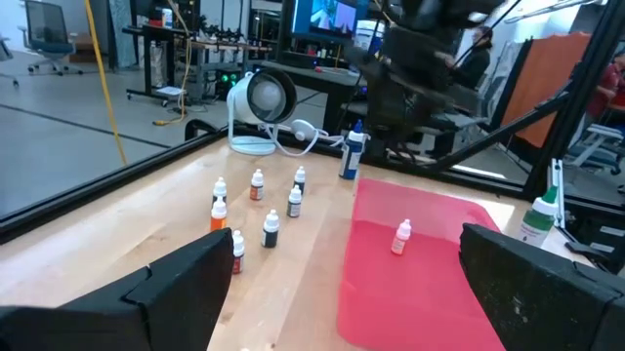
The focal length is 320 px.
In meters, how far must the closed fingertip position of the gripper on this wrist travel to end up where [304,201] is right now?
0.40

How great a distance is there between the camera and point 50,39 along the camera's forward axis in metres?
3.47

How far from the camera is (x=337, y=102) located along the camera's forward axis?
1044 mm

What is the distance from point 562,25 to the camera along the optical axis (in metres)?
2.96

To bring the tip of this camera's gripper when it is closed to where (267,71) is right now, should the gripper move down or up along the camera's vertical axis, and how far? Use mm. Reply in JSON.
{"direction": "up", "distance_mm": 219}

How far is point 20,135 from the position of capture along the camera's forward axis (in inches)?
86.69

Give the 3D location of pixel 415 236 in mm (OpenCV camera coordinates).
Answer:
(149, 86, 469)

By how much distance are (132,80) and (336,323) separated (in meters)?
4.55

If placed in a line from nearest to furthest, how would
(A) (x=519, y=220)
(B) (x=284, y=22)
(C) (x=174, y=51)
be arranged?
1. (A) (x=519, y=220)
2. (B) (x=284, y=22)
3. (C) (x=174, y=51)

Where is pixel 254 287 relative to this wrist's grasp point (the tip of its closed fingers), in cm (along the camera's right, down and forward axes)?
(-7.2, 9.2, 21.1)

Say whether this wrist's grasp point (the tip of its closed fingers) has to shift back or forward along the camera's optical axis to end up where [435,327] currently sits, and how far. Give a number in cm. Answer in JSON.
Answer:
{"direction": "forward", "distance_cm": 15.5}

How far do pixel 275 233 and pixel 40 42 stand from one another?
14.902 feet

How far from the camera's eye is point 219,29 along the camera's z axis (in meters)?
3.51

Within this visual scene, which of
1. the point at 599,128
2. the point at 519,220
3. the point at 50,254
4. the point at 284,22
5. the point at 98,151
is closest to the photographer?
the point at 50,254

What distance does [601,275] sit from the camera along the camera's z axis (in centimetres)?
6.7

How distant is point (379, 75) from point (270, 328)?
11.73 inches

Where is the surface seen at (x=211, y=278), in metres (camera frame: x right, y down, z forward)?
(-0.029, 0.028, 0.087)

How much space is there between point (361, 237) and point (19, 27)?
478.2cm

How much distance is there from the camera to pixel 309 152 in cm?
72.2

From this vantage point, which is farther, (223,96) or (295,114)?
(223,96)

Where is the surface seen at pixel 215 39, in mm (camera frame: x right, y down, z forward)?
(-1098, -1532, 3458)

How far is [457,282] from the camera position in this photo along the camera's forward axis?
0.39 metres

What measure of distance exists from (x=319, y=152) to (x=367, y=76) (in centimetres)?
35.4

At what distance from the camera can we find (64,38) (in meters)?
3.51

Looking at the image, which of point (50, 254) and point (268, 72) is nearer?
point (50, 254)

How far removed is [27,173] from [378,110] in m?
2.20

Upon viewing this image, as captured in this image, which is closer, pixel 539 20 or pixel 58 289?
pixel 58 289
